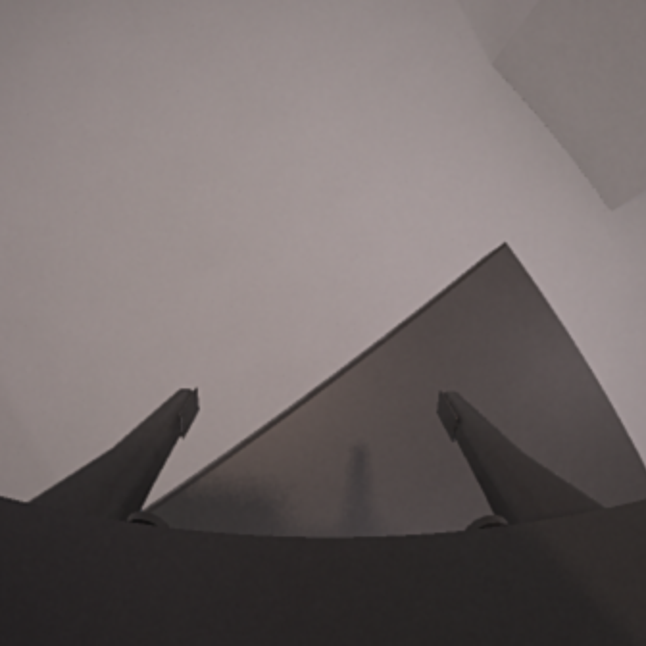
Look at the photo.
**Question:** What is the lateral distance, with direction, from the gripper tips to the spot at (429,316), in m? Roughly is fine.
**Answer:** About 0.06 m to the right, I think.

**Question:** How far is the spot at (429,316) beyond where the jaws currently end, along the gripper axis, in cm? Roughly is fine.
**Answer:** 12 cm from the fingertips.

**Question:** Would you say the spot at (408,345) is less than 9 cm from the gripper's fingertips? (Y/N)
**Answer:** N.

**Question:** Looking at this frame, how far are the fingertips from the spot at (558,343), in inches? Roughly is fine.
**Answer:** My estimate: 8 in.

